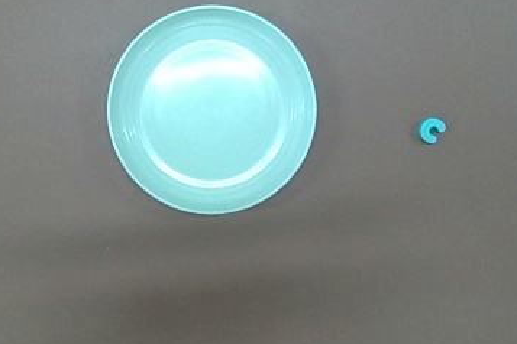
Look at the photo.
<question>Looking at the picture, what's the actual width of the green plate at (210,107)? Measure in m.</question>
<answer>0.198 m</answer>
